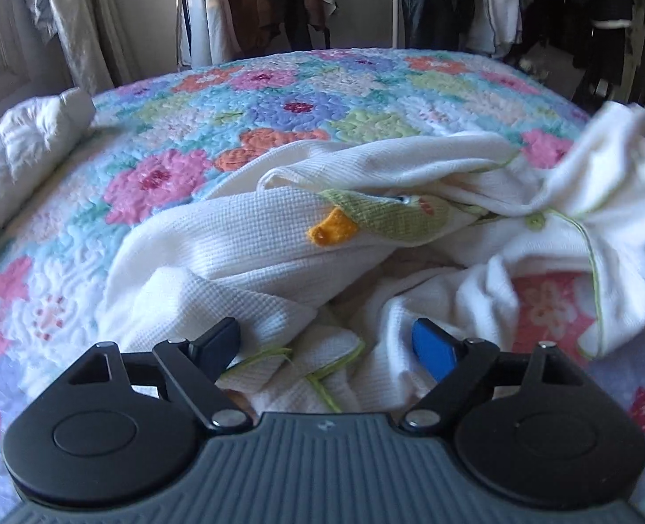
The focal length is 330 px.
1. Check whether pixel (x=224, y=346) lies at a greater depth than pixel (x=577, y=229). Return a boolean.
False
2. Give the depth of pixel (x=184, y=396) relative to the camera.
6.9 cm
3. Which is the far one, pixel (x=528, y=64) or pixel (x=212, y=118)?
Pixel (x=528, y=64)
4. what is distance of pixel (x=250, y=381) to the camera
13.8 cm
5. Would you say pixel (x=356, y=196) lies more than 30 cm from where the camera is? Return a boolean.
False
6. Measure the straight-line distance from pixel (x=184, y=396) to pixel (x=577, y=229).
25.6 cm
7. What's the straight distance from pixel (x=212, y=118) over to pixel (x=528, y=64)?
153.1 cm
